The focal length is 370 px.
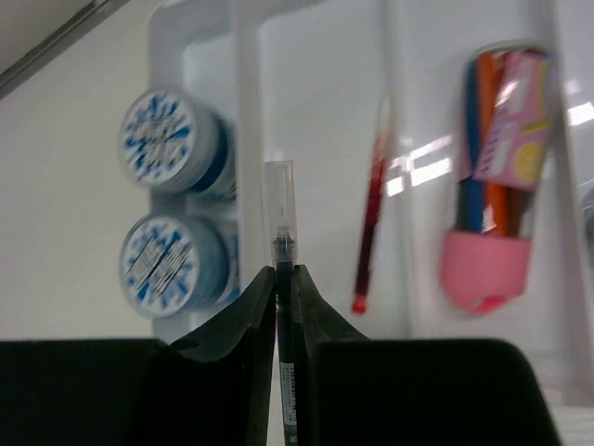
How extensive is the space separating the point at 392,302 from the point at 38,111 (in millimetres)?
412

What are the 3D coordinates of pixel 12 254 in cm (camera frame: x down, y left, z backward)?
(3.1, 31.0, -39.3)

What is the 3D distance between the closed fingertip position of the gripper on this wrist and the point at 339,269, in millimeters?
100

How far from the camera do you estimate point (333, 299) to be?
0.800ft

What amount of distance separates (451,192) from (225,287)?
0.150 metres

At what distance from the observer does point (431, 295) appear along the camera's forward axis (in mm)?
219

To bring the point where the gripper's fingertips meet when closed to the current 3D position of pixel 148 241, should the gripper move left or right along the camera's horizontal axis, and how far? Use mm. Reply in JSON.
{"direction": "left", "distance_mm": 87}

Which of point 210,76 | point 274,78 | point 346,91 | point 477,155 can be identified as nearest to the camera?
point 477,155

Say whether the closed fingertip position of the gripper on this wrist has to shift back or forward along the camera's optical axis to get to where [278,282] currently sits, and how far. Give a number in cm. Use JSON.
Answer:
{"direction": "back", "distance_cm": 2.7}

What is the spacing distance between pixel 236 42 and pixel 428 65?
0.413 feet

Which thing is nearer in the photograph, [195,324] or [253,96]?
[253,96]

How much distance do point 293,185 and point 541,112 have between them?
0.490 ft

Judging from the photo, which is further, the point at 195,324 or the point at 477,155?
the point at 195,324

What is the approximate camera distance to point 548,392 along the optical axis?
19.3 centimetres

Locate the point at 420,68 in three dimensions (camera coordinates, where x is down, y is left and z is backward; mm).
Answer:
(-99, -77, -229)

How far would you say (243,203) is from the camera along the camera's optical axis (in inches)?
9.36

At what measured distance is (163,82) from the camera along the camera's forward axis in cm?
28.3

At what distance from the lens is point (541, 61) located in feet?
0.553

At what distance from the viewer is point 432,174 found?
0.223 metres

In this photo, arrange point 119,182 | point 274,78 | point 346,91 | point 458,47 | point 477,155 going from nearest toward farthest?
point 477,155
point 458,47
point 346,91
point 274,78
point 119,182

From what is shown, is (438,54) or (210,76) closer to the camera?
(438,54)

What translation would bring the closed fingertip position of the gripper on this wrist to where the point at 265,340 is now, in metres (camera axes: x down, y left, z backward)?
(0.005, 0.002, 0.072)

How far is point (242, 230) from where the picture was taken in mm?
236

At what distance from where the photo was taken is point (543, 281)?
0.195 meters

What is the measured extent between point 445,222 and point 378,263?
0.048 m

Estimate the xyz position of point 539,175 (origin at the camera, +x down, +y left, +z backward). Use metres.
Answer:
(-0.024, -0.115, -0.173)

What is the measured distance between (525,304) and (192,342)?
0.633 ft
